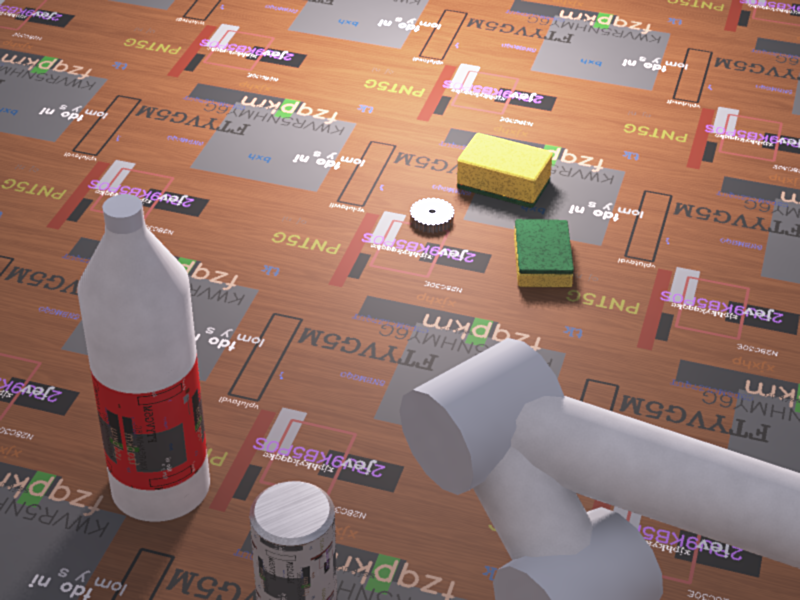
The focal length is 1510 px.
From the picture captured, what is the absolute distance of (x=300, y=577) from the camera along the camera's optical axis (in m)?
1.17

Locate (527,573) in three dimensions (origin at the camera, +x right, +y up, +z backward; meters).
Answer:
(0.088, -0.189, -1.043)

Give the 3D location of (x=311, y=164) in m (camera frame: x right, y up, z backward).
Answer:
(-0.102, 0.155, -1.730)

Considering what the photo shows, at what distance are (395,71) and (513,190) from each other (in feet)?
1.00

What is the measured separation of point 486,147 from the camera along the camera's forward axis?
169.0 cm

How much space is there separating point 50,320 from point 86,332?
333 mm

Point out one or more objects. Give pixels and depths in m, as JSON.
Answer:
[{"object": "can", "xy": [294, 543], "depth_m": 1.146}, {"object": "bottle", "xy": [144, 368], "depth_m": 1.201}]

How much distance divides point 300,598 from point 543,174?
2.153ft

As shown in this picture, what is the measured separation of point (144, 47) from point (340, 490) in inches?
31.70

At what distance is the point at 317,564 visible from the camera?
3.839ft

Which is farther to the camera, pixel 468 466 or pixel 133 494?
pixel 133 494

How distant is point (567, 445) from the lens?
1053mm

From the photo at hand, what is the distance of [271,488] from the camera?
118.4 cm

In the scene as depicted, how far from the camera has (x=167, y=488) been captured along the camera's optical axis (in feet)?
4.24

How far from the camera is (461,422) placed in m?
1.04

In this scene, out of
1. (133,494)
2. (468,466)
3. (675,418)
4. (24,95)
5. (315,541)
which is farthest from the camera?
(24,95)

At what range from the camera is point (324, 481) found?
1.35 metres

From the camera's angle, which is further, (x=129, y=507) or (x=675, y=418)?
(x=675, y=418)
